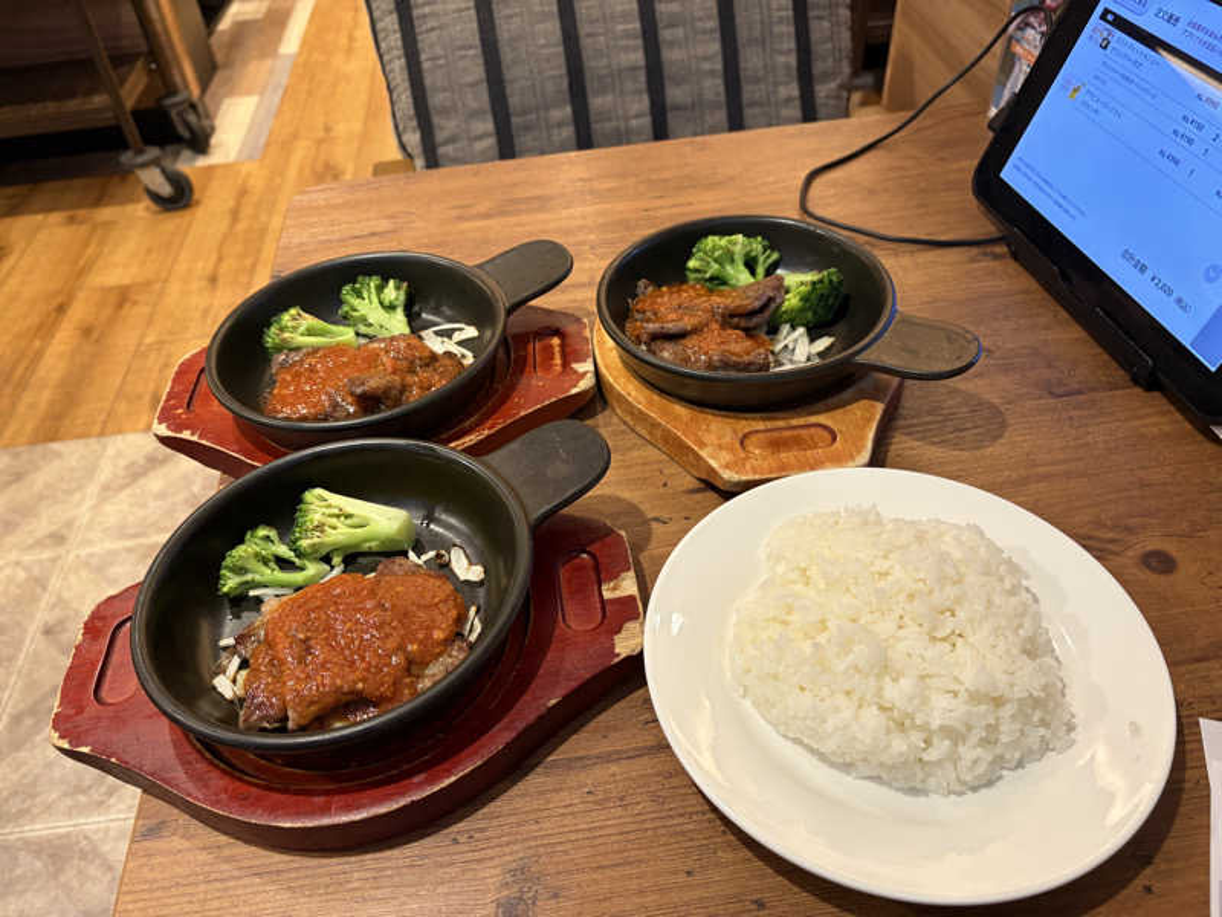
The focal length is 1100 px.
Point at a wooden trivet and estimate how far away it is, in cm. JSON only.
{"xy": [422, 761], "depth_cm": 43.6}
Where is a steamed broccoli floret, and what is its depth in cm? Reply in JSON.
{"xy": [347, 526], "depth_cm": 50.5}
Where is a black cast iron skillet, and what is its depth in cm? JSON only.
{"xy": [375, 476], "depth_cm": 52.9}
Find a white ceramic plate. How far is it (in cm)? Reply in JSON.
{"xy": [879, 816], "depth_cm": 40.4}
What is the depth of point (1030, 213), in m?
0.665
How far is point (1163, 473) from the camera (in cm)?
55.6
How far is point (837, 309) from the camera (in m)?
0.631
